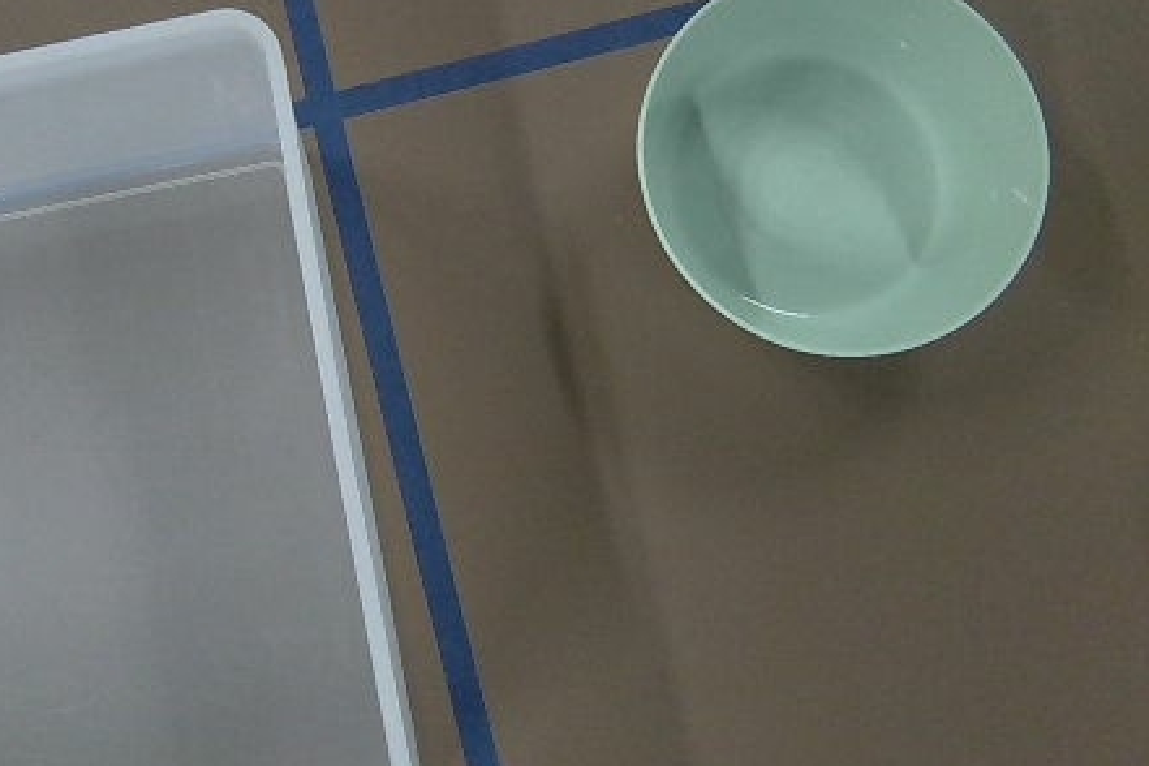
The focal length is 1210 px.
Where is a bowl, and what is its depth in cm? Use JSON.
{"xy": [845, 149], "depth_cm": 40.3}
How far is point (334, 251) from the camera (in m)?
0.404
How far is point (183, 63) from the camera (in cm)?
33.0
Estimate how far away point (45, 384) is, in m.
0.399
